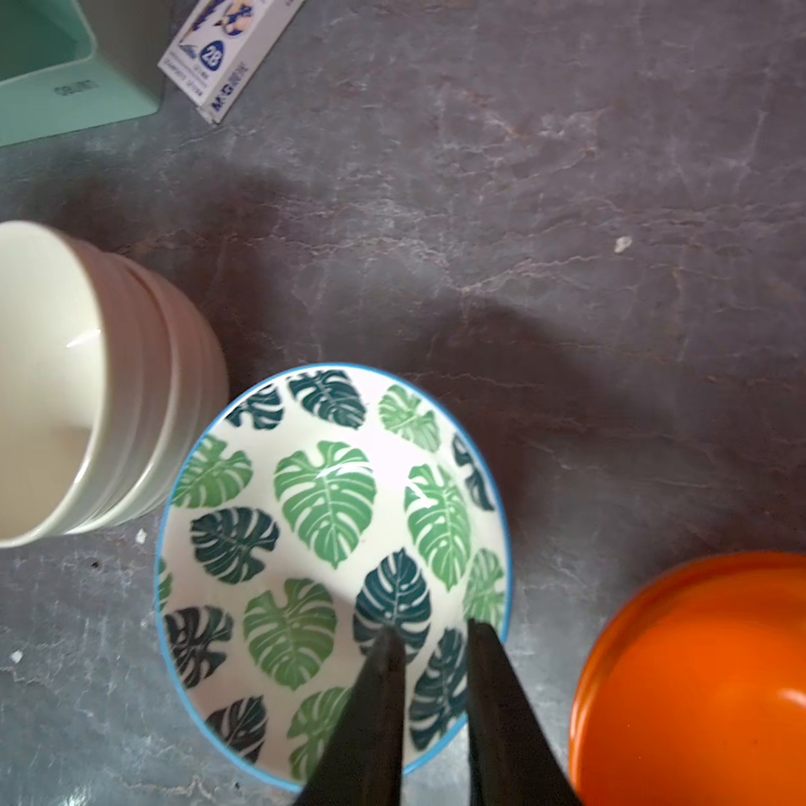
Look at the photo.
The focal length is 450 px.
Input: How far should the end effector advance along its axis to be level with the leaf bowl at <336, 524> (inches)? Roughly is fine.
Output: 3 inches
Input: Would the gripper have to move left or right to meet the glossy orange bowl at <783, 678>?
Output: right
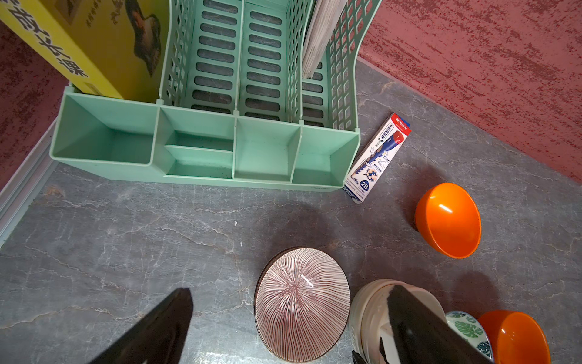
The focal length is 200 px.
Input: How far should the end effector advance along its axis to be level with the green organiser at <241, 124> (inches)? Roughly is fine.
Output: 7 inches
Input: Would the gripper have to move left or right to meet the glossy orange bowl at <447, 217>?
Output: right
